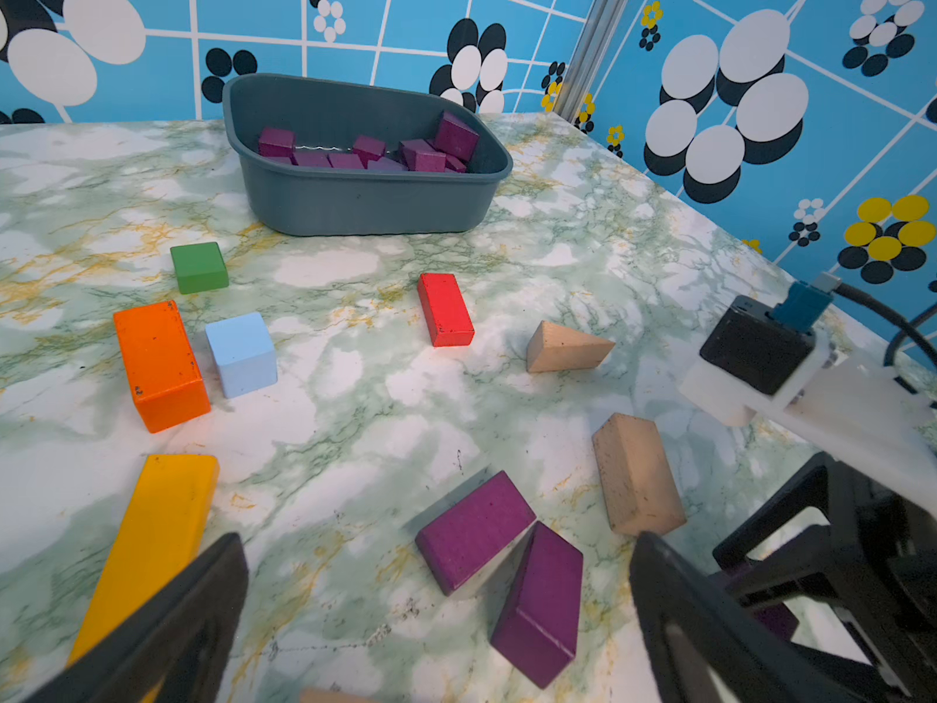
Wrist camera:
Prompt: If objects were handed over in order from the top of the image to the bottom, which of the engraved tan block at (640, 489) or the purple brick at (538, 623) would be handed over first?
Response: the engraved tan block

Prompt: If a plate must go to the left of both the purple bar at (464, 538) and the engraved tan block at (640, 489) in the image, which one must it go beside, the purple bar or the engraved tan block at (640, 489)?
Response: the purple bar

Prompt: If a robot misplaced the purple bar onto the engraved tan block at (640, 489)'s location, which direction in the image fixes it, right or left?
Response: left

